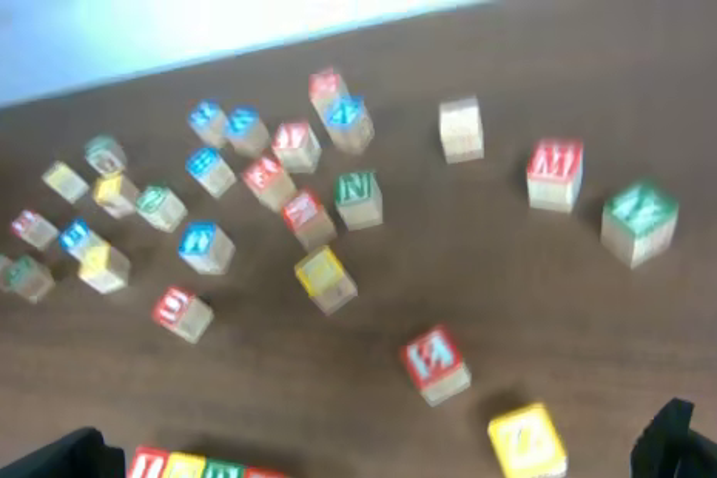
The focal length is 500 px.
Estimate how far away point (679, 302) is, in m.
0.297
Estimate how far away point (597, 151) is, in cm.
37.6
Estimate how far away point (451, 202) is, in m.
0.399
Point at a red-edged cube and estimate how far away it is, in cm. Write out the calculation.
Position in the image: (554, 171)
Opposite edges: (555, 139), (555, 210)
Apparent size = 210 - 139 = 71 px
True size ≈ 5.0 cm
Depth = focal length * true size / apparent size = 500 * 5.0 / 71 = 35.2 cm
